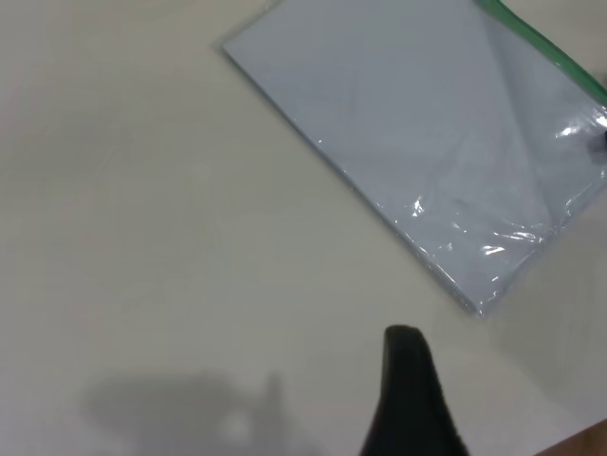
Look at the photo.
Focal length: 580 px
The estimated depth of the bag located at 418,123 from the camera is 517 millimetres.
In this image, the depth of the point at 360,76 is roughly 519 millimetres.
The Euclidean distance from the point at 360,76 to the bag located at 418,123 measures 66 millimetres.
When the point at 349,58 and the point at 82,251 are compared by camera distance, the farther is the point at 349,58.
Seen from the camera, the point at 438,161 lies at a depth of 509 millimetres.
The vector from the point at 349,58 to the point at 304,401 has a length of 298 millimetres.
